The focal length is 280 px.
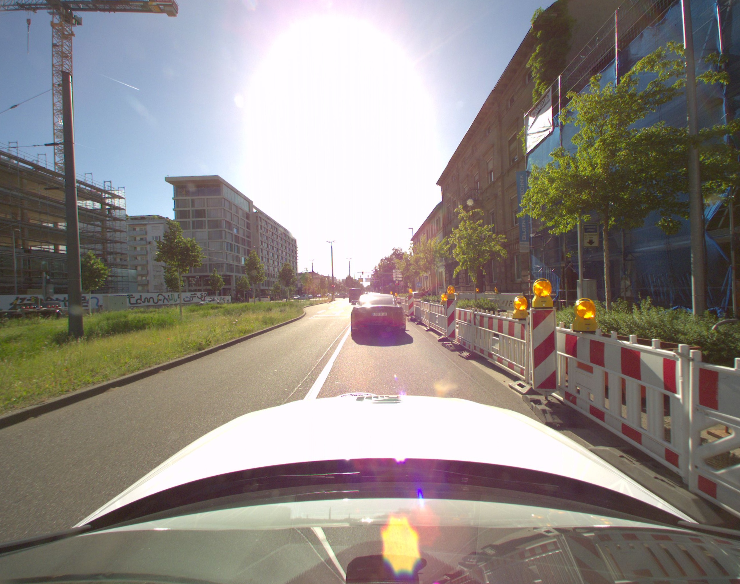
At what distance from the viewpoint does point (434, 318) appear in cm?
996

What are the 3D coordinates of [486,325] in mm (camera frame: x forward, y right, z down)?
(5726, 2297, 719)

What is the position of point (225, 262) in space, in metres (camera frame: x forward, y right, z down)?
(78.42, -42.29, -7.79)

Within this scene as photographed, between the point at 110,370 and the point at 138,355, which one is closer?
the point at 110,370

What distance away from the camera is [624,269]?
343 inches

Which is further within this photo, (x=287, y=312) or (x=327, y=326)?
(x=287, y=312)

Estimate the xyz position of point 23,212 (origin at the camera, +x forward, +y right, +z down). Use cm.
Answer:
(3714, -4722, -1036)

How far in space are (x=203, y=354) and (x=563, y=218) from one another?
34.0ft

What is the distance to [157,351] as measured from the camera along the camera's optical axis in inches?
242

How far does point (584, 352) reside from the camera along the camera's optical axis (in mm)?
3100

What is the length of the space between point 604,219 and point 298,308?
1881cm

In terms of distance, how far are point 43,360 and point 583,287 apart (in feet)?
46.3

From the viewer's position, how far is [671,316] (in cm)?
570

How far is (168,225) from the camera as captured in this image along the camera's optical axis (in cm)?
1512

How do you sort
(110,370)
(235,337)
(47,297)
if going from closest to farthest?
1. (110,370)
2. (235,337)
3. (47,297)

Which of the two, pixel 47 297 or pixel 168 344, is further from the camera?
pixel 47 297

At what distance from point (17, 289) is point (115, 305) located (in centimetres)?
1946

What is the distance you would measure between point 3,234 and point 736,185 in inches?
2379

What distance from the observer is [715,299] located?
758 centimetres

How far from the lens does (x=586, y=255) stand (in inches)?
405

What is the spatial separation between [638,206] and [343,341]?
8330 mm

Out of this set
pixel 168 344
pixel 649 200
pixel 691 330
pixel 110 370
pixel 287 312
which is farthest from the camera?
pixel 287 312

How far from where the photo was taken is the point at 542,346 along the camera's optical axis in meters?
3.58
